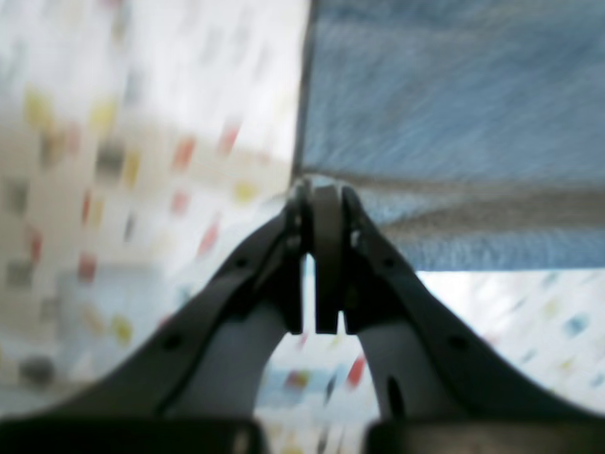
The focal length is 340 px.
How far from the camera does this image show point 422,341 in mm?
62

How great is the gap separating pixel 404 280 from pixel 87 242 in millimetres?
149

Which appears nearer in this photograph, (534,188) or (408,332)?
(408,332)

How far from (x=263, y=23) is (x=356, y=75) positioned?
1.98 inches

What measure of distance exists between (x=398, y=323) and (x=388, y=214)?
110mm

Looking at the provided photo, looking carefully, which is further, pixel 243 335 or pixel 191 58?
pixel 191 58

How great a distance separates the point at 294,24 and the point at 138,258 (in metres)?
0.135

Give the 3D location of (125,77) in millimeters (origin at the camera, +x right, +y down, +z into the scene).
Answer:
(-80, -67, 158)

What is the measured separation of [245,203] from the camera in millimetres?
171

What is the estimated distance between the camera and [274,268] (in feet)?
0.286

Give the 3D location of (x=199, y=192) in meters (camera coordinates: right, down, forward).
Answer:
(-0.049, -0.016, 0.167)

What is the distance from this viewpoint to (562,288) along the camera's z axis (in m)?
0.198

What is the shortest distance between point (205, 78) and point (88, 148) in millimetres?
61

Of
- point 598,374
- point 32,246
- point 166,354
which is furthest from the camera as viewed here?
point 598,374

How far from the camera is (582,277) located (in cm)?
19.8

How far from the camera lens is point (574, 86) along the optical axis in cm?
18.3

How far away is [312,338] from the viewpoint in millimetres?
181

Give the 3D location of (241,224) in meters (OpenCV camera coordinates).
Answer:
(-0.030, -0.001, 0.172)

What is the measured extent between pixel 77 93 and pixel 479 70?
0.638 feet

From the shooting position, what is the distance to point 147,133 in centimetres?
16.1

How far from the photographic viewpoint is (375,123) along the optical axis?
0.565ft

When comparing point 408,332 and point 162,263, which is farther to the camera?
point 162,263

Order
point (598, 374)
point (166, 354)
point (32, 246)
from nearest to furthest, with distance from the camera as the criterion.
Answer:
point (166, 354) < point (32, 246) < point (598, 374)
